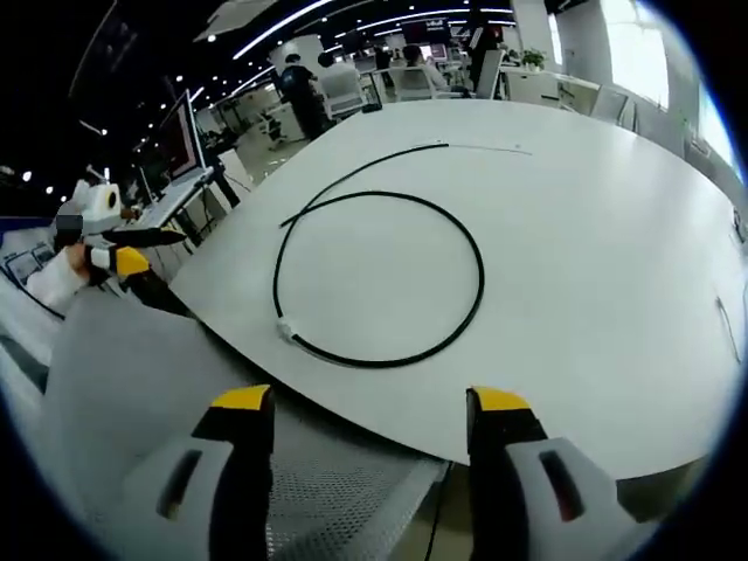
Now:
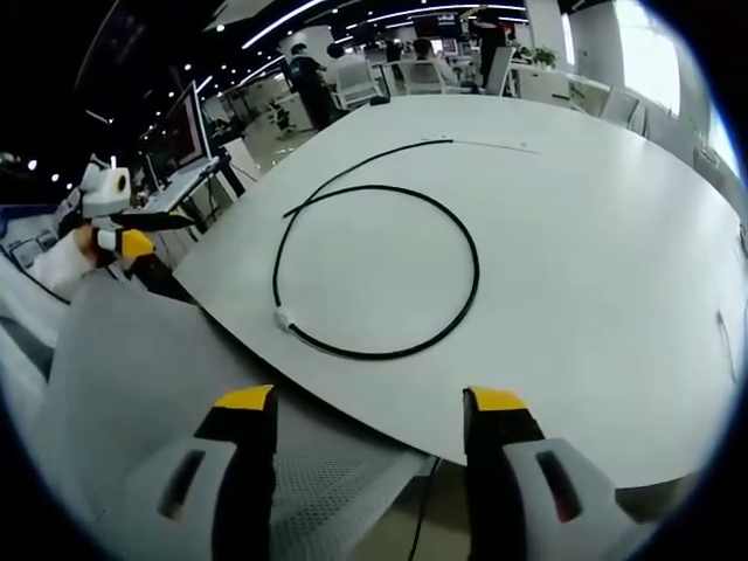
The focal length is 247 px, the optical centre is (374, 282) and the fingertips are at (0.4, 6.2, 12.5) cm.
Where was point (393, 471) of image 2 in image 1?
[410, 480]
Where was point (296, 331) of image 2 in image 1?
[300, 341]
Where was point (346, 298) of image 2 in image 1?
[349, 306]
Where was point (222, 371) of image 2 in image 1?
[221, 382]
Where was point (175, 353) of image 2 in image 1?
[174, 368]
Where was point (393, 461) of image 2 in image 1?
[409, 469]
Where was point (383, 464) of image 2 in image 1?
[399, 474]
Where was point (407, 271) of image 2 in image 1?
[410, 277]
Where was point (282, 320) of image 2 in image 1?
[284, 331]
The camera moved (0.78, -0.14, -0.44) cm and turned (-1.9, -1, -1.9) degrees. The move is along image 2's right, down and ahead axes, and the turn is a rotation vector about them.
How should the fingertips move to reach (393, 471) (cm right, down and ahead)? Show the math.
In image 1: (410, 480)
Lens distortion: too large to triangulate
Estimated depth ≈ 15.2 cm
Right of the camera ≈ 1.5 cm
Down from the camera ≈ 15.0 cm
From the fingertips = (right, down, depth) - fingertips = (1.5, 15.0, 15.2) - (0.4, 6.2, 12.5) = (1.1, 8.8, 2.7) cm
Is that point where the fingertips would close? no
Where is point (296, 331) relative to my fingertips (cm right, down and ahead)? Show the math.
In image 1: (300, 341)
Lens distortion: small
Without the rotation = (300, 341) rotated by (1.9, 1, 1.9) degrees = (303, 330)
Shift in x = 303 - 296 = 7 px, too small to triangulate
Estimated depth ≈ 27.5 cm
Right of the camera ≈ -9.1 cm
Down from the camera ≈ 5.8 cm
From the fingertips = (right, down, depth) - fingertips = (-9.1, 5.8, 27.5) - (0.4, 6.2, 12.5) = (-9.5, -0.4, 15.0) cm
Is that point where the fingertips would close? no
